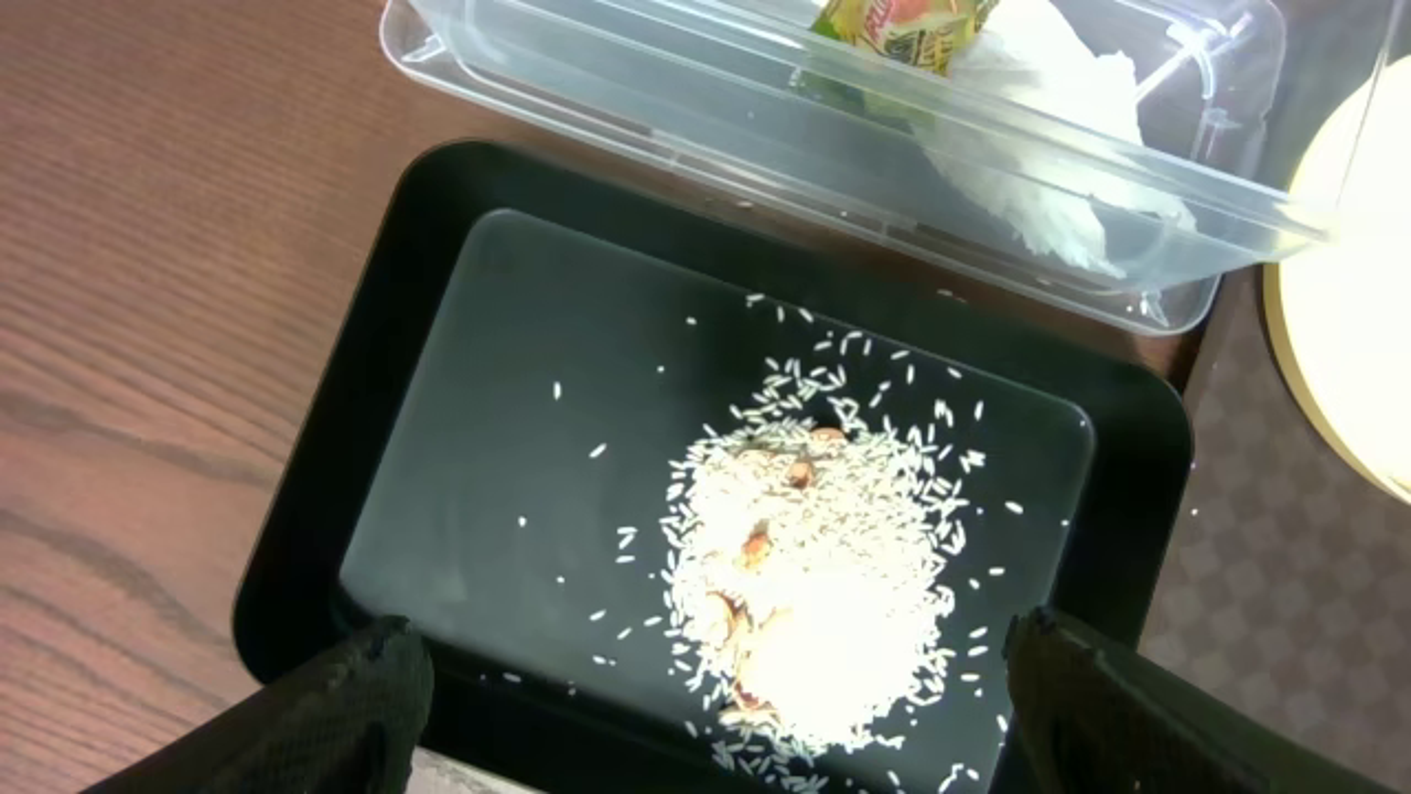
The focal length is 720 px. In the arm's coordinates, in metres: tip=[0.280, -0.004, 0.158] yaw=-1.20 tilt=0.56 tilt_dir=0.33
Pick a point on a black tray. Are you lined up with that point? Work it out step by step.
Black tray: at (556, 298)
Where the gripper would land: (695, 540)
Error right in the image ≈ -0.053 m
Error up in the image ≈ 0.087 m
Image right, in the arm's axes = (cos(yaw), sin(yaw)) = (cos(-1.20), sin(-1.20)) = (0.362, -0.932)
Image up, in the arm's axes = (-sin(yaw), cos(yaw)) = (0.932, 0.362)
Move = error right * image right + error up * image up = -0.053 * (0.362, -0.932) + 0.087 * (0.932, 0.362) = (0.062, 0.081) m
Goal = tip + move = (0.280, -0.004) + (0.062, 0.081) = (0.342, 0.077) m
Distance to move = sqrt(0.062^2 + 0.081^2) = 0.102 m
Lined up (within 0.02 m)? 0.102 >= 0.02, so no
